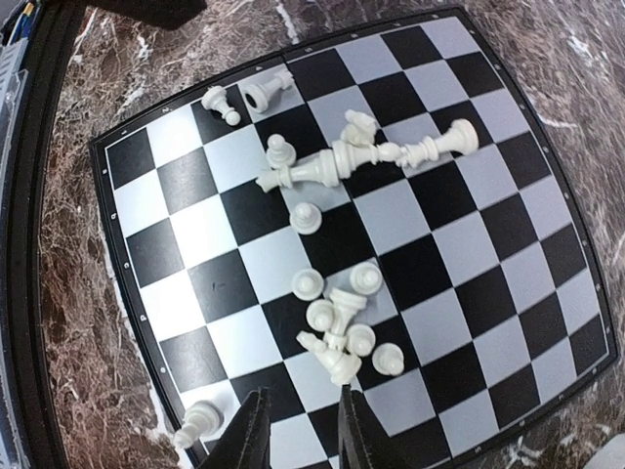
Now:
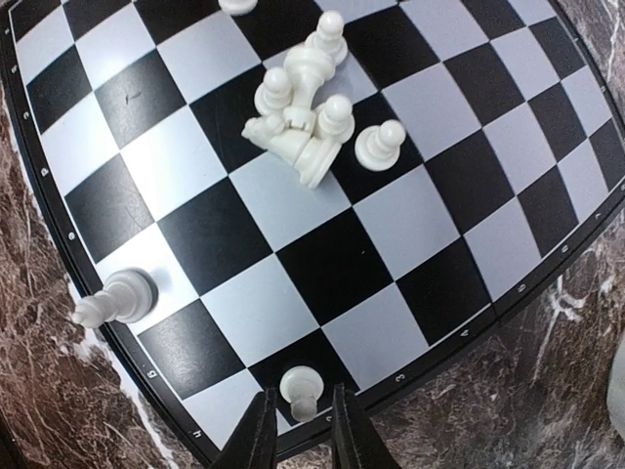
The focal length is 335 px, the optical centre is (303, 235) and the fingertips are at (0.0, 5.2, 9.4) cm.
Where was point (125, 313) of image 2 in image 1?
[202, 434]
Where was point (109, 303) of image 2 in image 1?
[195, 432]
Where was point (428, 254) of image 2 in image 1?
[408, 426]
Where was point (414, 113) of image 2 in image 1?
[421, 330]
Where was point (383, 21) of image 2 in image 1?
[416, 247]
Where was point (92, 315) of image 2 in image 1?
[186, 442]
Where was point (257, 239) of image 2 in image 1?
[296, 403]
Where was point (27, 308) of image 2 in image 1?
[110, 395]
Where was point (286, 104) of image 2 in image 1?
[327, 328]
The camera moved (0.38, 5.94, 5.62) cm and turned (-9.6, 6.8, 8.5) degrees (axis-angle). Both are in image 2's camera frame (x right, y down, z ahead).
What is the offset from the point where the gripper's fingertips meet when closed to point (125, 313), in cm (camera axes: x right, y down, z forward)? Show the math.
Same point in image 1: (202, 434)
Lens distortion: too large to triangulate
Depth ≈ 10.3 cm
Right of the camera ≈ -6.2 cm
Down from the camera ≈ 2.7 cm
From the fingertips = (right, down, depth) - fingertips = (-6.2, 2.7, 10.3) - (0.0, 5.2, 9.4) = (-6.2, -2.5, 0.9) cm
Between the fingers? no
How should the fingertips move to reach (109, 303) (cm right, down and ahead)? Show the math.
Same point in image 1: (195, 432)
Lens distortion: too large to triangulate
Depth ≈ 9.2 cm
Right of the camera ≈ -6.1 cm
Down from the camera ≈ 2.1 cm
From the fingertips = (right, down, depth) - fingertips = (-6.1, 2.1, 9.2) - (0.0, 5.2, 9.4) = (-6.1, -3.1, -0.2) cm
Between the fingers? no
